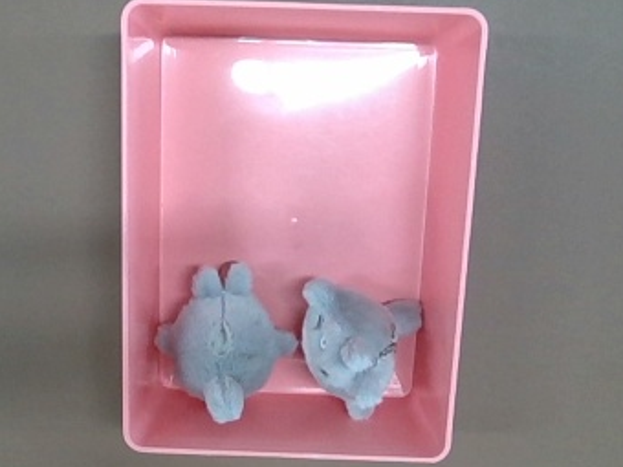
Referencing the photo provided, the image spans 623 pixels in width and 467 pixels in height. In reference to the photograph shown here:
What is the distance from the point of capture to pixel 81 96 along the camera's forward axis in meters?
0.562

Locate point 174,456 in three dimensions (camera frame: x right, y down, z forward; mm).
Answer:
(-122, 199, 617)

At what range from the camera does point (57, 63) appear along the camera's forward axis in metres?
0.557

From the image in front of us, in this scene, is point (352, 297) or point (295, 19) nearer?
point (295, 19)

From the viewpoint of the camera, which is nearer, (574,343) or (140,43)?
(140,43)

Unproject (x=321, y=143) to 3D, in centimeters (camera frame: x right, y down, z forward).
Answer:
(0.7, -7.2, 57.8)

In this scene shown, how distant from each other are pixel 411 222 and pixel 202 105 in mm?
195

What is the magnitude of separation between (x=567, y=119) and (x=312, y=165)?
20.7cm

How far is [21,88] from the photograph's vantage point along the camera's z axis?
1.834ft

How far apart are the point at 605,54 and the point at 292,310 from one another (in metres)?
0.323

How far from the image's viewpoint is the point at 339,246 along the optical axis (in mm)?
593

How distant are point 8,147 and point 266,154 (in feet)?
0.693

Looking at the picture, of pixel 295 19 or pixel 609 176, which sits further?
pixel 609 176

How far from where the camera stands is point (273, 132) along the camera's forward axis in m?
0.575

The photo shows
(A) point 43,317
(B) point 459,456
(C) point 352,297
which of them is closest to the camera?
(C) point 352,297

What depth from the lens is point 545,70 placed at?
0.576 metres

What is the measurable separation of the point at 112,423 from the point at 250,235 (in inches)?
8.20

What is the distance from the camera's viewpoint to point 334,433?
1.808 feet

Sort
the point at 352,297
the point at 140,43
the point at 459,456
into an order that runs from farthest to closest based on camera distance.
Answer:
1. the point at 459,456
2. the point at 352,297
3. the point at 140,43

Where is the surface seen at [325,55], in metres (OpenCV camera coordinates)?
(0.010, -0.140, 0.566)

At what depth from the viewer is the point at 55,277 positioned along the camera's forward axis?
586 millimetres

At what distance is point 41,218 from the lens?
57.7 centimetres

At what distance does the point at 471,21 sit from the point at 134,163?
0.250 metres
